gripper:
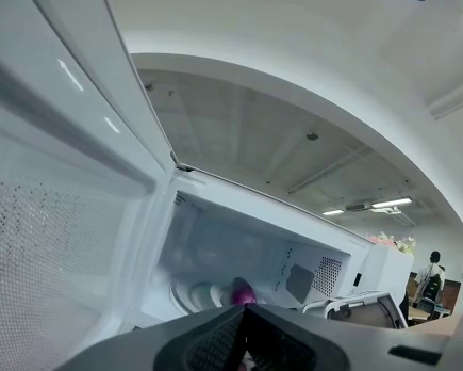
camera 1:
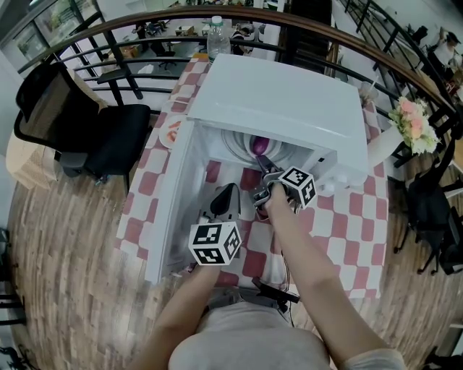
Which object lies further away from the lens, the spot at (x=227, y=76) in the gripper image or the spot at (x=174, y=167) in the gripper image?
the spot at (x=227, y=76) in the gripper image
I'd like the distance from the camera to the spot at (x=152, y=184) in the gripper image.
approximately 149 mm
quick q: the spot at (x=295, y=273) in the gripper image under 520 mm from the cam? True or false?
true
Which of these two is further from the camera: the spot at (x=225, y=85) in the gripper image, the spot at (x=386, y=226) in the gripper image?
the spot at (x=386, y=226) in the gripper image
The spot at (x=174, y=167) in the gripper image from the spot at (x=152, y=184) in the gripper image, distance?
approximately 47 mm
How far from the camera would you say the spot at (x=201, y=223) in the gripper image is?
approximately 444 mm
